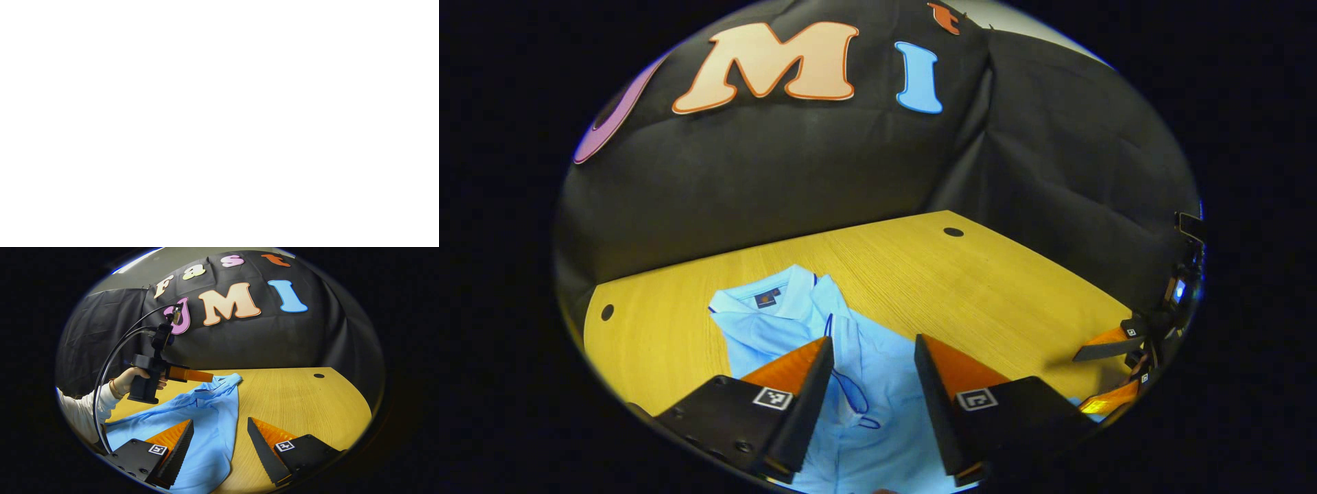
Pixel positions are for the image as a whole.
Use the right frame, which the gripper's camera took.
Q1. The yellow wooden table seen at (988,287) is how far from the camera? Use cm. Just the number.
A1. 30.9

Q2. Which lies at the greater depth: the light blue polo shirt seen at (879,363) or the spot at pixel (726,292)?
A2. spot at pixel (726,292)

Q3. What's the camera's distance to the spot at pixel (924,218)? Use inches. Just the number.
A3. 21.1

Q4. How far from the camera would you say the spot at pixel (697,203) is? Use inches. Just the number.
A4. 10.6

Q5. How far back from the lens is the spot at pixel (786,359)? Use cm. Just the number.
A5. 10.8

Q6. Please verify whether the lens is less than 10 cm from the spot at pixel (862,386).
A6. nope

